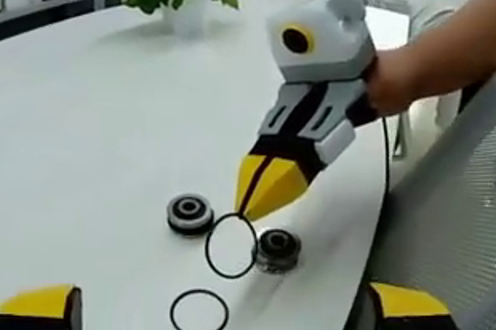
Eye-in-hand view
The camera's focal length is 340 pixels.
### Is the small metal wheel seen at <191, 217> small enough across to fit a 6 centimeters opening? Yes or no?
yes

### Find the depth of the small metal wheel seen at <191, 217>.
The small metal wheel seen at <191, 217> sits about 0.299 meters away.

